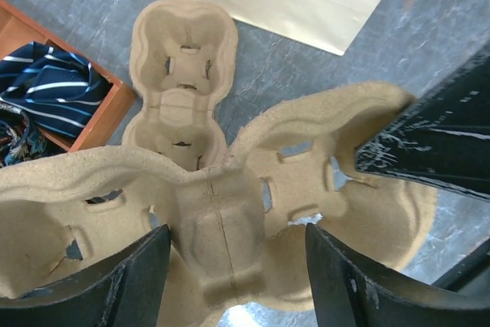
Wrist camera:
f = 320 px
**If the end effector travels 60 centimetres straight along where it's pointed, does it stop short of the orange divided tray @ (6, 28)?**
No

**Q: lateral offset of the orange divided tray from the end effector's fingertips. (in cm) Use signs: + is right.**
-26.5

